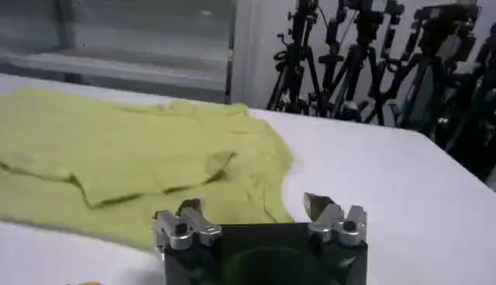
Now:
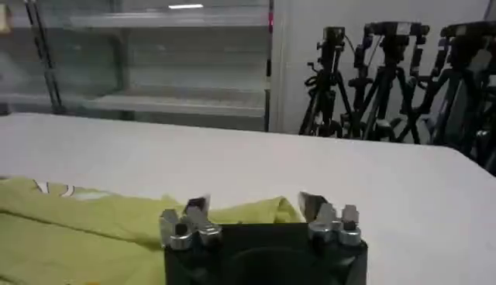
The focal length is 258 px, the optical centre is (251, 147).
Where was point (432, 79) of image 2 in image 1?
[402, 63]
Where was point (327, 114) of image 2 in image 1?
[294, 91]
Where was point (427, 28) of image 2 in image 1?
[402, 7]
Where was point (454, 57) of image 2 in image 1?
[425, 41]
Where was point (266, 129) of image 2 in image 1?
[229, 103]
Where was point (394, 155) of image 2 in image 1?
[359, 139]
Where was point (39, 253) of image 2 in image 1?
out of view
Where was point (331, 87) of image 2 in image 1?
[300, 63]
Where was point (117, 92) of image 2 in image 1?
[57, 50]
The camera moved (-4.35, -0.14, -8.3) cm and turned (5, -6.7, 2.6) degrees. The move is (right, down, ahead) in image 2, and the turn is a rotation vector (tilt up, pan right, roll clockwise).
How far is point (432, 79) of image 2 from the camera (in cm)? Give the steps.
Same point in image 1: (402, 63)
Lens distortion: small
Corrected for the turn = (402, 63) rotated by (-5, 6.7, -2.6) degrees = (437, 74)
Parallax in x = 437 − 432 = 5 px, too small to triangulate
Depth ≈ 120.2 cm
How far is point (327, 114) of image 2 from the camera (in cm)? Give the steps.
Same point in image 1: (294, 91)
Lens distortion: small
Corrected for the turn = (294, 91) rotated by (-5, 6.7, -2.6) degrees = (323, 110)
Parallax in x = 323 − 327 = -4 px, too small to triangulate
Depth ≈ 106.8 cm
